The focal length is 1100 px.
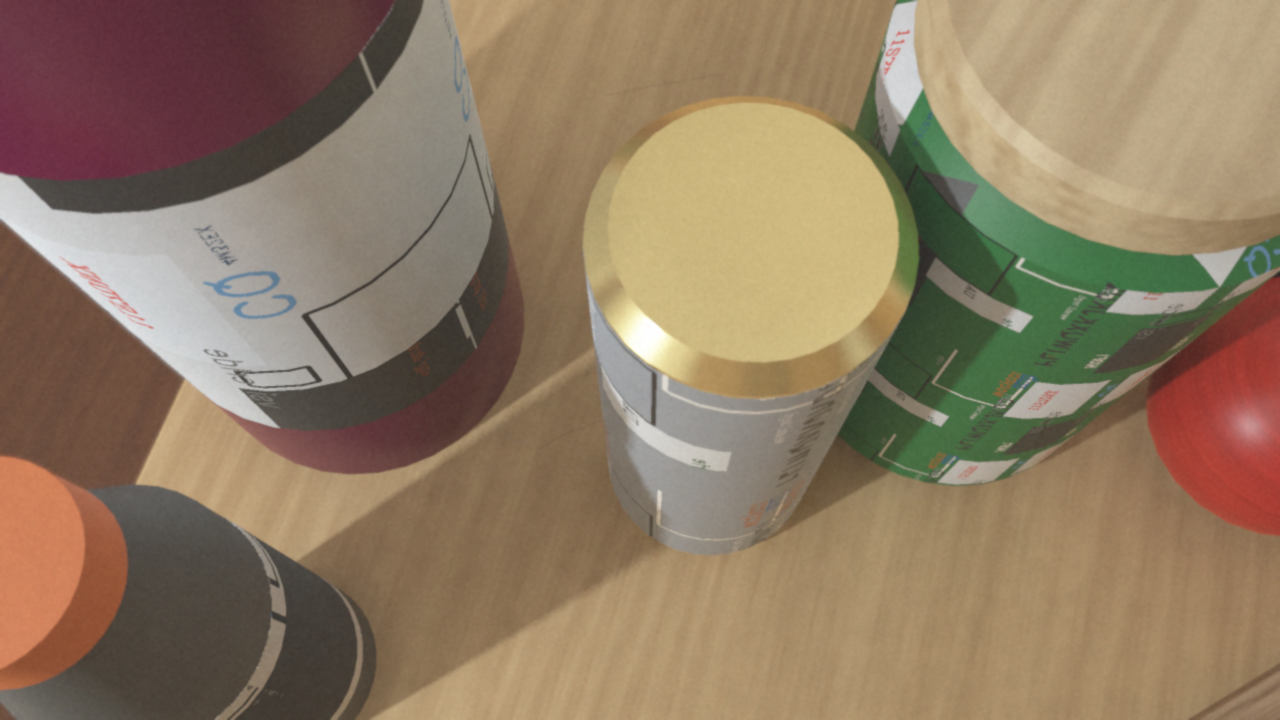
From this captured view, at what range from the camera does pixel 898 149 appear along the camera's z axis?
0.186 m

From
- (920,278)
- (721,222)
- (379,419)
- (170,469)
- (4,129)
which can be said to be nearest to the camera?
(4,129)

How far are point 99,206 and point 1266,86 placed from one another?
0.559 ft

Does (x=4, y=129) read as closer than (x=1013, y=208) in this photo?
Yes

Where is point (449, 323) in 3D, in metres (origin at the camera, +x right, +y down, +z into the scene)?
(-0.042, -0.008, 0.241)

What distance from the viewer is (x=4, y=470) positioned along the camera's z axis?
0.151 metres

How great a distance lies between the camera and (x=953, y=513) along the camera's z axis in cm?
29.0

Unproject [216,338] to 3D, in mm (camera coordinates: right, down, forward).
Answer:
(-78, -4, 203)

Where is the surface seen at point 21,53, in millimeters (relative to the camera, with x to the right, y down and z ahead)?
(-70, -35, 124)

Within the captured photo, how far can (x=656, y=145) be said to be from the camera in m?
0.175

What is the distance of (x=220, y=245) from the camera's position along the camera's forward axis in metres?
0.171

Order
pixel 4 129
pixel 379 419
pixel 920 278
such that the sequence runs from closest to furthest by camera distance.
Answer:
1. pixel 4 129
2. pixel 920 278
3. pixel 379 419

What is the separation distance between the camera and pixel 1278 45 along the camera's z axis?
0.165m

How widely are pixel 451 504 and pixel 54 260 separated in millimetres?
129

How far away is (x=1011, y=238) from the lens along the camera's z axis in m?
0.175

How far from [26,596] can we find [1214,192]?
0.172 meters

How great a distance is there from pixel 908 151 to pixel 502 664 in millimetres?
166

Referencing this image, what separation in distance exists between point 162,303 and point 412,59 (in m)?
0.062

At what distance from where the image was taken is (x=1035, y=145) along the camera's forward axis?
0.160 metres

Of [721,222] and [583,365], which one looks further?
[583,365]

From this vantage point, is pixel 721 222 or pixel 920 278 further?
pixel 920 278

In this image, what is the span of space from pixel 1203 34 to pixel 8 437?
1.163m

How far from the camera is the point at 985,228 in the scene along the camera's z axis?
17.6 cm
